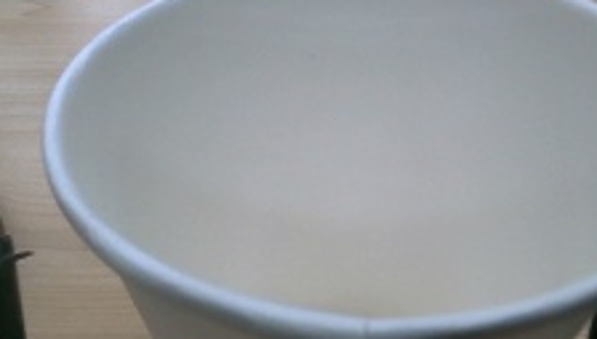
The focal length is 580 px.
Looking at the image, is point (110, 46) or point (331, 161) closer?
point (110, 46)

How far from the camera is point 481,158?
0.339 ft

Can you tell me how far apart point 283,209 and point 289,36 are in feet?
0.112

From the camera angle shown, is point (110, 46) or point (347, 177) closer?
point (110, 46)

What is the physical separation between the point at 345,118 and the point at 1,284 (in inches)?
2.62

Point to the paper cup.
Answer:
(374, 254)

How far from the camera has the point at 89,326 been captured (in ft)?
0.496

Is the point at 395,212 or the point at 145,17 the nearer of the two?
the point at 145,17

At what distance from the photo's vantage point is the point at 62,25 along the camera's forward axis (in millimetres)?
298

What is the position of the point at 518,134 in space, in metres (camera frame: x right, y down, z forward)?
(0.035, -0.005, 0.096)

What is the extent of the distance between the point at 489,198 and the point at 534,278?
2.3 centimetres

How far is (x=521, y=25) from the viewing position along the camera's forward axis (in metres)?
0.091

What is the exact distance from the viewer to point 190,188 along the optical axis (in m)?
0.101

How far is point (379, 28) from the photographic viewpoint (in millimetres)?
104

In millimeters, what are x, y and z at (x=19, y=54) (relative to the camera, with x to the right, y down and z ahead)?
(-135, -55, 276)

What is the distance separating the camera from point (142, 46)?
3.48 inches

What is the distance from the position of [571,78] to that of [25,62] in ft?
0.826

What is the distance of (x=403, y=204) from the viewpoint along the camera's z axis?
117mm
